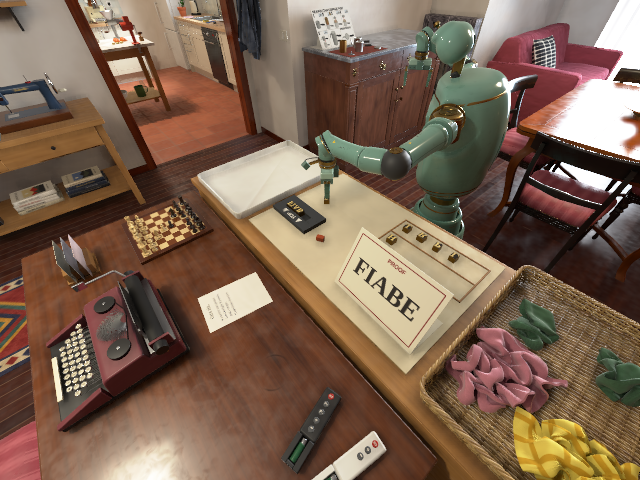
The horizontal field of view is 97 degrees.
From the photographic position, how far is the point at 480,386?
643 millimetres

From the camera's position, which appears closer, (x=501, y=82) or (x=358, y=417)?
(x=358, y=417)

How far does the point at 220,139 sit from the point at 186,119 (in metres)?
0.937

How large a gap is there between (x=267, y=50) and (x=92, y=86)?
157.8cm

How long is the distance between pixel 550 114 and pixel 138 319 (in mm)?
2581

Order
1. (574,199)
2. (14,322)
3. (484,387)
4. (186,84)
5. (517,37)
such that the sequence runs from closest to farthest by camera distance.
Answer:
(484,387)
(574,199)
(14,322)
(517,37)
(186,84)

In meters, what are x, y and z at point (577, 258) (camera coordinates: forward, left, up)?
(2.028, -1.853, -0.133)

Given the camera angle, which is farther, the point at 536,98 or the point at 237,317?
the point at 536,98

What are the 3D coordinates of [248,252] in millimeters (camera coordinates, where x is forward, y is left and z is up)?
(1095, 278, -49)

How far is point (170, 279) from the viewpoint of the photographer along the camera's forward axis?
100.9cm

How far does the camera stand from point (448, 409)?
642 millimetres

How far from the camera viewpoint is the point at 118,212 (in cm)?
252.4

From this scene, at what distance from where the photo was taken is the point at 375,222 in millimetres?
1099

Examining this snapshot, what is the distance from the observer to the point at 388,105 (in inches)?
111.50

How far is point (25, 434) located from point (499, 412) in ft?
4.586

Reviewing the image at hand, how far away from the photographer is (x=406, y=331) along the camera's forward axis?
0.728 m

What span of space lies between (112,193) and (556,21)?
6232 mm

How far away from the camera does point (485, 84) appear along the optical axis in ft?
3.198

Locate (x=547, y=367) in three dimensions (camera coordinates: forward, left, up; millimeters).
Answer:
(671, -542, -304)

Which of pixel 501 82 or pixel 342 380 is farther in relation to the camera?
pixel 501 82

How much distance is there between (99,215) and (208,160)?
118.0 centimetres

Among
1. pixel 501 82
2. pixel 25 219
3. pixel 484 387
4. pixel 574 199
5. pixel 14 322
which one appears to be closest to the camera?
pixel 484 387

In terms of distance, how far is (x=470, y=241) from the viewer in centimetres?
217.2
